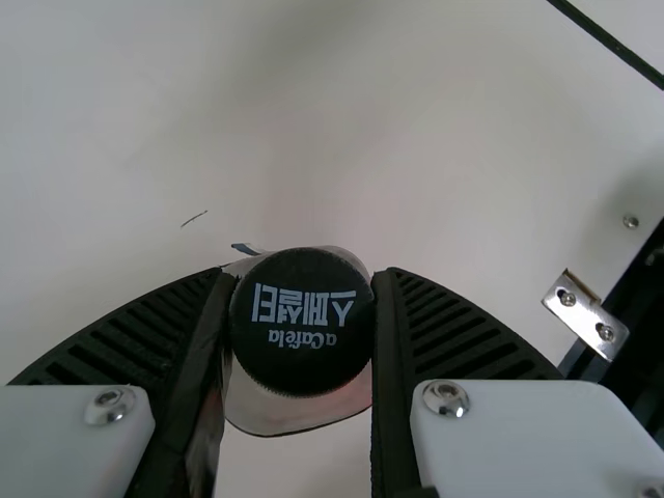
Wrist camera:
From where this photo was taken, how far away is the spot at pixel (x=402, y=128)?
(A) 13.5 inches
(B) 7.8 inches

A

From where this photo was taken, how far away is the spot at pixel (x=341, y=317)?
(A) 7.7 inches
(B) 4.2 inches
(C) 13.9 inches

B

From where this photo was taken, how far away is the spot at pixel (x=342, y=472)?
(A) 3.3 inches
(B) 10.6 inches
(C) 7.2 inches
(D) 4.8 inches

B

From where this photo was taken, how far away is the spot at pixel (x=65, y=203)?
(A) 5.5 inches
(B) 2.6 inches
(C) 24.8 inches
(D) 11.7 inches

D

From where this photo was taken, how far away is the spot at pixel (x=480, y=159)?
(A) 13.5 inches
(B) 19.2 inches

A

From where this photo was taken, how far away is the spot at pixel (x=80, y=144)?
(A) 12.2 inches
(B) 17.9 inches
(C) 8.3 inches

A

